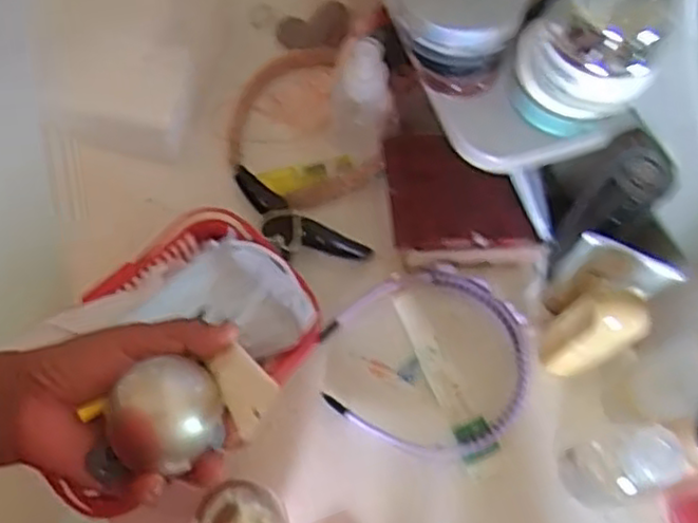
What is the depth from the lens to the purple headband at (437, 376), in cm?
51.2
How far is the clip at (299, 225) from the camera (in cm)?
55.1
